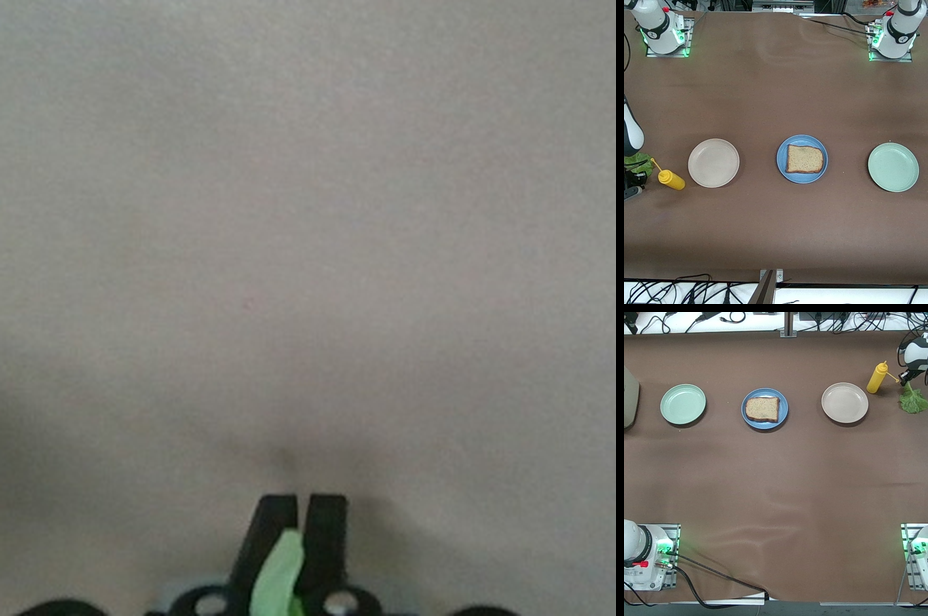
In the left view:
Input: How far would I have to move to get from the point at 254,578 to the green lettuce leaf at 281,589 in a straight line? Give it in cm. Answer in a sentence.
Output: The point at 254,578 and the green lettuce leaf at 281,589 are 0.5 cm apart.
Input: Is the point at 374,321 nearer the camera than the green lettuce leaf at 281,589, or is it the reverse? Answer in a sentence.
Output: Of the point at 374,321 and the green lettuce leaf at 281,589, the lower depth value goes to the green lettuce leaf at 281,589.
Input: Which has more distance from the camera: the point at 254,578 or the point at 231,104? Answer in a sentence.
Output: As for the point at 231,104 and the point at 254,578, the farther away is the point at 231,104.
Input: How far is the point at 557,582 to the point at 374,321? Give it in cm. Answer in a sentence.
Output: The Euclidean distance from the point at 557,582 to the point at 374,321 measures 6.7 cm.
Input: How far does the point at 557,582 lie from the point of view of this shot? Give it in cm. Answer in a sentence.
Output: Looking through the camera, the point at 557,582 is about 17.1 cm away.
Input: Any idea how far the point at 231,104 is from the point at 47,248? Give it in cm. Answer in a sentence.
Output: Measured in 3D, the distance from the point at 231,104 to the point at 47,248 is 4.8 cm.
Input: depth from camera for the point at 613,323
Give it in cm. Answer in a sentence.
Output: From the lens, the point at 613,323 is about 16.1 cm away.
